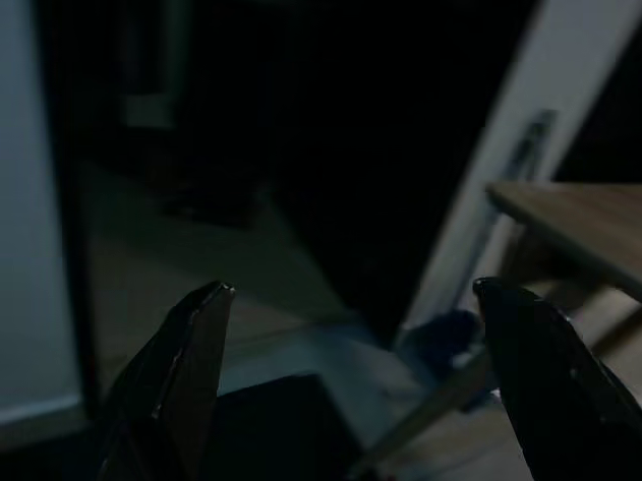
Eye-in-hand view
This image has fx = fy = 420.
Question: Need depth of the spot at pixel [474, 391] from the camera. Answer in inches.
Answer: 25 inches

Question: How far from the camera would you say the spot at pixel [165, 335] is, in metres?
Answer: 0.08 metres

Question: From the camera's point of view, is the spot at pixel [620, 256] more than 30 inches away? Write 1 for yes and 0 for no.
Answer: 0

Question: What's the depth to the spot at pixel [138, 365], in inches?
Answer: 3 inches

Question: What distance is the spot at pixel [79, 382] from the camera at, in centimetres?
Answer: 84 centimetres

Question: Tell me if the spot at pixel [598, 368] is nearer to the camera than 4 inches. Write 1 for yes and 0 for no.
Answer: 1

